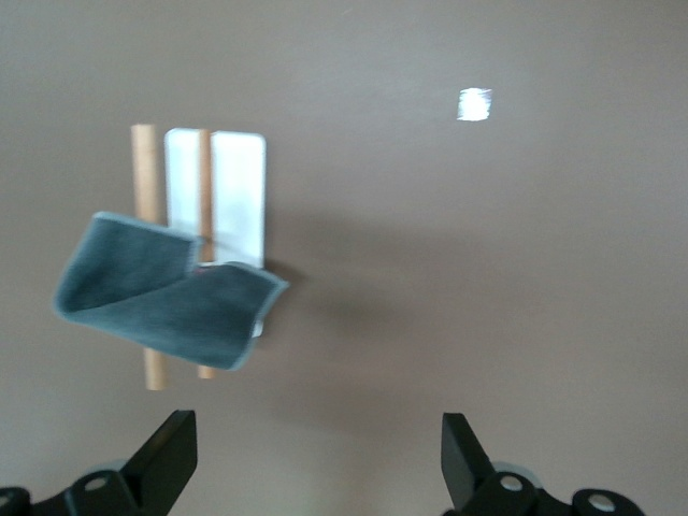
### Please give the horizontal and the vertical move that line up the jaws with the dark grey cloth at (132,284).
17 cm to the left, 3 cm up

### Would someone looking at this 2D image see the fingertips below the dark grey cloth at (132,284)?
yes

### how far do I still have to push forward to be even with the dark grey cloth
18 cm

